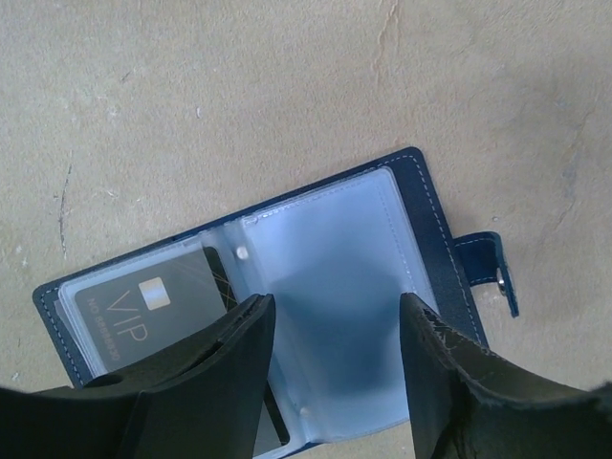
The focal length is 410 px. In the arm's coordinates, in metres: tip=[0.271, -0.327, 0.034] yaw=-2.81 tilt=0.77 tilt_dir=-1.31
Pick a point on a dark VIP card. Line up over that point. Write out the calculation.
Dark VIP card: at (146, 308)
Going straight down, the gripper lands at: (335, 298)
Offset right in the picture: about -0.070 m
Offset up in the picture: about -0.003 m
Picture right, in the arm's axes = (cos(yaw), sin(yaw)) = (cos(-2.81), sin(-2.81)) = (-0.946, -0.326)
Picture up, in the arm's axes = (-sin(yaw), cos(yaw)) = (0.326, -0.946)
Move = offset right * picture right + offset up * picture up = -0.070 * (-0.946, -0.326) + (-0.003) * (0.326, -0.946) = (0.065, 0.026) m
Goal = tip + move = (0.271, -0.327) + (0.065, 0.026) = (0.336, -0.301) m
Distance to move = sqrt(0.065^2 + 0.026^2) = 0.070 m
Lined up to begin with (within 0.02 m)? 0.070 >= 0.02, so no
